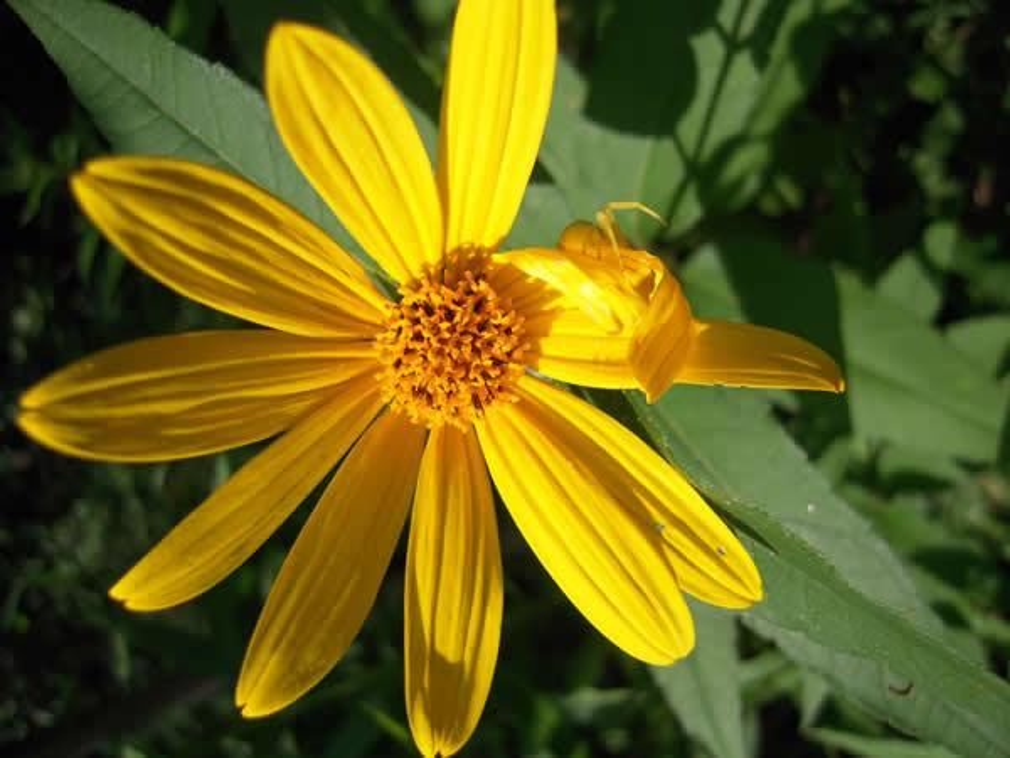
Longest visible extent of the yellow petal at (186, 395) (metres)? Answer in JSON.

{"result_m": 0.029}

Looking at the picture, what's the actual width of the flower center disk at (450, 346) (metres)? Answer in JSON.

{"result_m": 0.013}

What would you say the width of the yellow petal at (186, 395) is (metres)? Answer in JSON.

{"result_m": 0.009}

